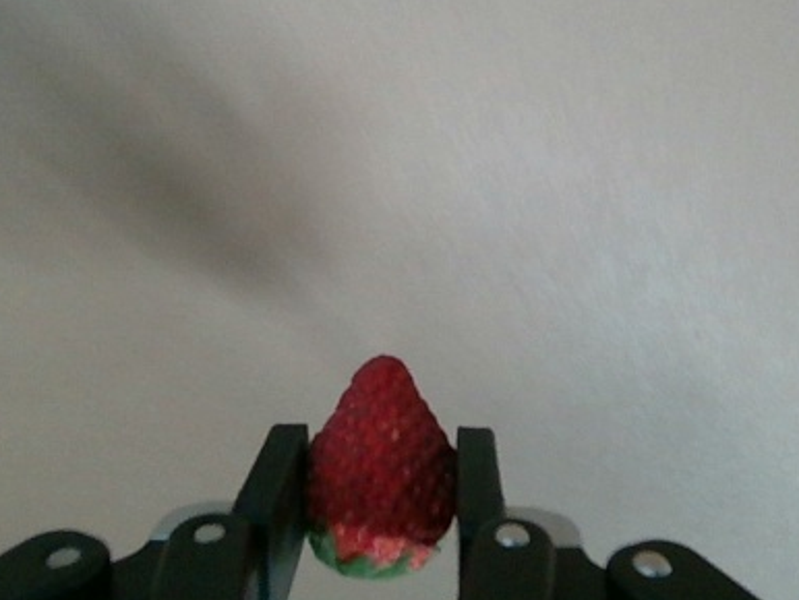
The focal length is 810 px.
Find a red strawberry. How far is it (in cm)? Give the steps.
Pixel: (377, 470)
Edges: (380, 356), (380, 578)
Apparent span = 578 − 356 = 222 px
Physical span ≈ 3.9 cm
Depth = focal length × physical span / apparent span = 810 × 3.9 / 222 = 14.2 cm
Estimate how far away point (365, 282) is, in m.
0.234
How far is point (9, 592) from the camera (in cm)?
10.1
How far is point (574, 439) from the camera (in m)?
0.259
